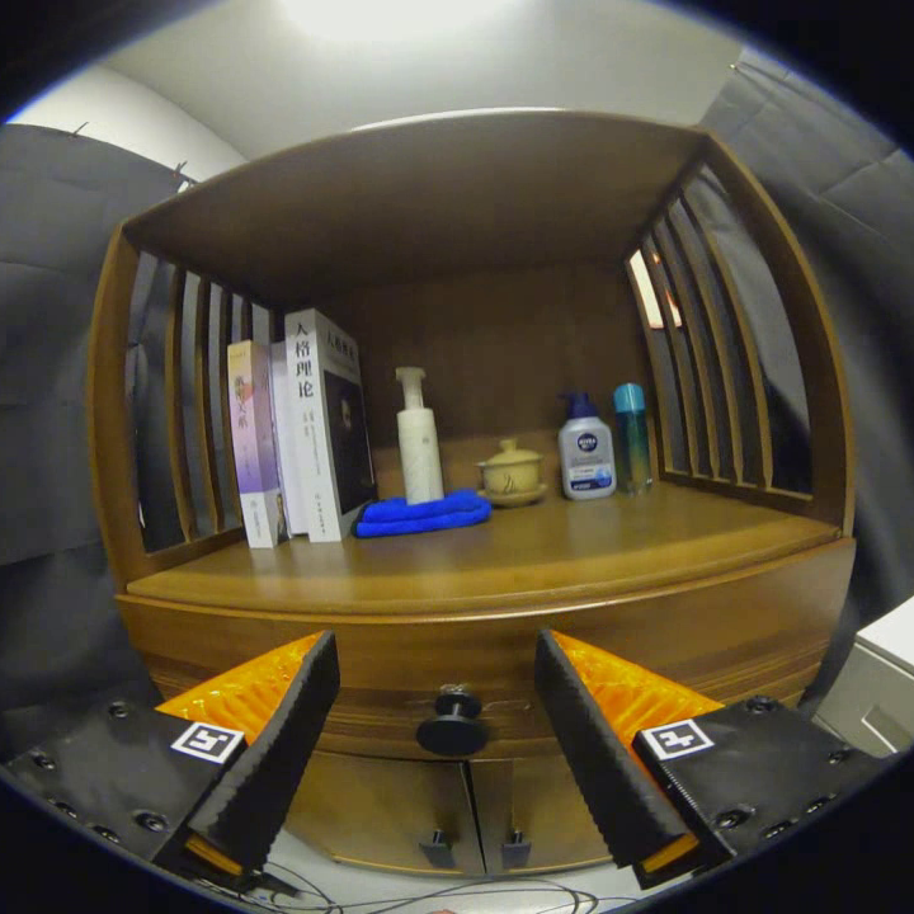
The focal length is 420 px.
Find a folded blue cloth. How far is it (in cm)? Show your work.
Position in the image: (423, 513)
Edge pixels: (357, 522), (490, 505)
Size in pixels = √((490 - 357)² + (522 - 505)²) = 134 px
Real size ≈ 13.2 cm
Depth = focal length · real size / size in pixels = 420 · 13.2 / 134 = 41.4 cm
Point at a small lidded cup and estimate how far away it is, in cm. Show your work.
Position in the image: (512, 474)
Edge pixels: (481, 479), (545, 466)
Size in pixels = √((545 - 481)² + (479 - 466)²) = 65 px
Real size ≈ 7.6 cm
Depth = focal length · real size / size in pixels = 420 · 7.6 / 65 = 49.1 cm
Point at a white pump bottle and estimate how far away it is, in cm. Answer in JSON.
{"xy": [418, 438], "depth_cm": 45.9}
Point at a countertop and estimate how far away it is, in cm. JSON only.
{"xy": [611, 540], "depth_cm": 28.6}
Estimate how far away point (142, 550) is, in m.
0.279
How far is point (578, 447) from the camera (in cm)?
45.8
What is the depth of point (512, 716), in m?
0.198
